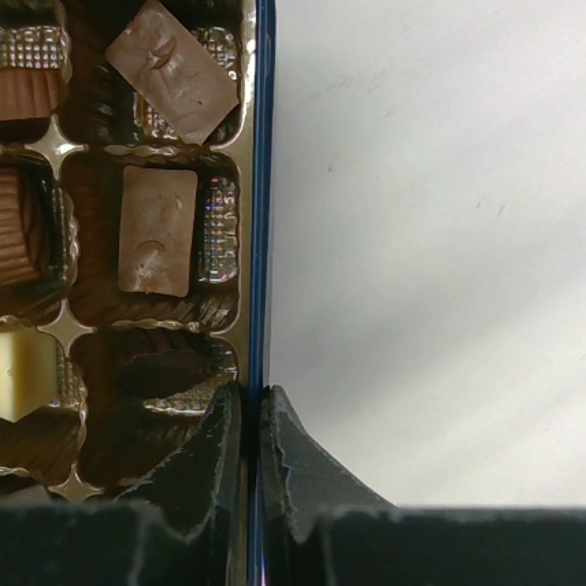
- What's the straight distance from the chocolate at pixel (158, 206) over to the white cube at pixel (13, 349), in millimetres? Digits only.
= 61
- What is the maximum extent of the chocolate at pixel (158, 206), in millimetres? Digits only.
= 36
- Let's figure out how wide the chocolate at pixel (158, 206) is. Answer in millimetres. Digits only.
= 22
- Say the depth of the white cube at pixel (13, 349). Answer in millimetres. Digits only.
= 175
